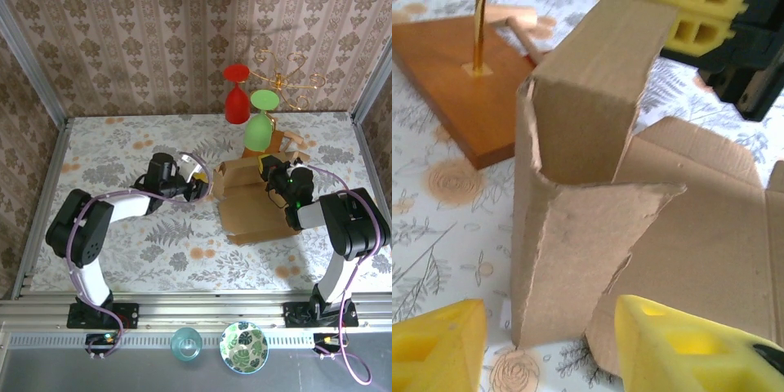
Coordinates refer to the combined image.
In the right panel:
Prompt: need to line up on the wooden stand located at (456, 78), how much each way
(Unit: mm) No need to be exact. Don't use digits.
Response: Eighty-six millimetres left; forty-two millimetres up.

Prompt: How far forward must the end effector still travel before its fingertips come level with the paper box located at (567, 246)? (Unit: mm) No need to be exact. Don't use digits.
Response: Nineteen millimetres.

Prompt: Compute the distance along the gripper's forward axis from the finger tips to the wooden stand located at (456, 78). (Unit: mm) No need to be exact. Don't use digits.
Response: Two hundred fifty millimetres.

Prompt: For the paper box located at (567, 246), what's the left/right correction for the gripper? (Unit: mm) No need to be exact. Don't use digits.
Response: Six millimetres right.

